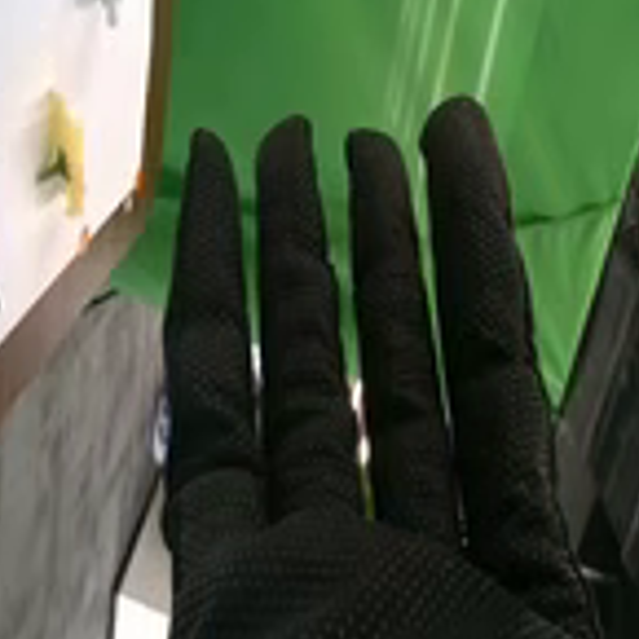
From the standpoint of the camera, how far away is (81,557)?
2.149m

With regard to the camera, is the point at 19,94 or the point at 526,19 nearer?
the point at 19,94

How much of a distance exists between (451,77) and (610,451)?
4.554 feet

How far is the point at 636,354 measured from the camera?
1.920m

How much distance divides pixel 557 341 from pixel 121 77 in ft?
4.079

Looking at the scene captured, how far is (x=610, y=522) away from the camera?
198.6 cm

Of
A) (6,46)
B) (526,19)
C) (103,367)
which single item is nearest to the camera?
(6,46)

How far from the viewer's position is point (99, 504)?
222.7 cm

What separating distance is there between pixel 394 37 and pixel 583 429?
157.5cm

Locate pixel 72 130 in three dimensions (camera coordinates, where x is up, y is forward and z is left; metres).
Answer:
(0.063, 0.303, 0.144)

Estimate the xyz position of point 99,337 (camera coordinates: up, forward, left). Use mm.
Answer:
(-36, 1932, 818)

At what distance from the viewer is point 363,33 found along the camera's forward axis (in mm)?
1199

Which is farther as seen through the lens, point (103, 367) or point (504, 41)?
point (103, 367)

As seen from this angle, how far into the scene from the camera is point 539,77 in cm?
116.1

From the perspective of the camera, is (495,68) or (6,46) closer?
(6,46)

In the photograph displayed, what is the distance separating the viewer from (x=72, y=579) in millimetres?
2102

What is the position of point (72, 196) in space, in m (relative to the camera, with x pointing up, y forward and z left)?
(0.042, 0.308, 0.146)

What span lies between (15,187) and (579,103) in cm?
119.9

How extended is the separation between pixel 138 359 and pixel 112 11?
7.171 feet

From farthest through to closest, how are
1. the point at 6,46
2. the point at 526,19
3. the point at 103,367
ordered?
the point at 103,367
the point at 526,19
the point at 6,46

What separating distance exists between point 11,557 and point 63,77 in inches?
63.38

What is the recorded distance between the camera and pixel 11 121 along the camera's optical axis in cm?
26.8

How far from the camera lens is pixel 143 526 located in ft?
9.500
